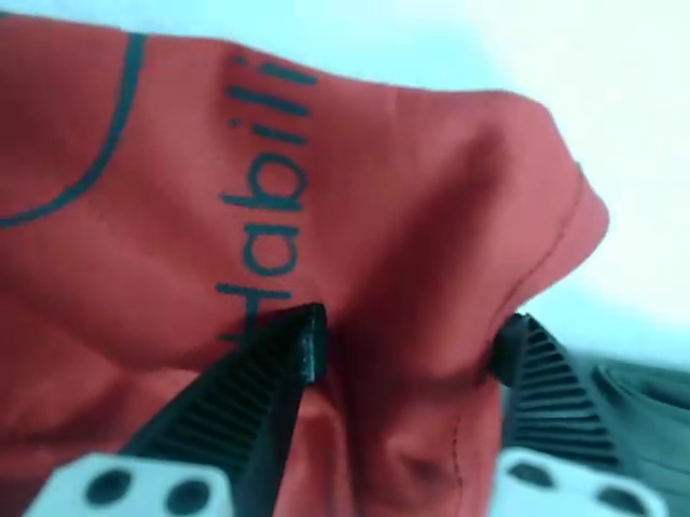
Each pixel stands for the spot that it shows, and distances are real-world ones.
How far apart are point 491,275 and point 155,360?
87 millimetres

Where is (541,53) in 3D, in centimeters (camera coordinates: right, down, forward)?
(4.2, -4.6, 10.9)

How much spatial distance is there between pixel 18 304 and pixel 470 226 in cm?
10.8

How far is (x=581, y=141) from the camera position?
0.380 ft

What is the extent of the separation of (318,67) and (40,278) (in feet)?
0.26

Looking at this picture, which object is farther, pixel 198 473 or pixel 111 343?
pixel 111 343

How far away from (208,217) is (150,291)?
0.079 ft

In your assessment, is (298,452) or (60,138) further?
(298,452)

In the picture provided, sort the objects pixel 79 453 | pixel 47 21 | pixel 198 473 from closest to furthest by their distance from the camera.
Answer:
1. pixel 198 473
2. pixel 47 21
3. pixel 79 453

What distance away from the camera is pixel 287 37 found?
105 millimetres

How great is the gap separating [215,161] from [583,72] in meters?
0.09

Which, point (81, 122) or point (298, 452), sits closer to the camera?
point (81, 122)

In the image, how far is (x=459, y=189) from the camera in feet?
0.36

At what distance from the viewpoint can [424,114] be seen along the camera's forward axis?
10.8cm

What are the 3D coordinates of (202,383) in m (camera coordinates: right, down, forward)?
(-0.030, 0.025, 0.098)

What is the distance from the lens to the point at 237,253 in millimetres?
119

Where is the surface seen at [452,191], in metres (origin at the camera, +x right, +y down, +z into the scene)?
(0.023, -0.016, 0.111)

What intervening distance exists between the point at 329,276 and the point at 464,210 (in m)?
0.04

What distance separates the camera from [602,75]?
11.1 cm

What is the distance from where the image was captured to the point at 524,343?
0.370ft

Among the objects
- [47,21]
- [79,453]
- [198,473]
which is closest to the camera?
[198,473]

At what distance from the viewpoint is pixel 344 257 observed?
4.85 inches

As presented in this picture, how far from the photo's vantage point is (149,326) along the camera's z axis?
12.2 centimetres
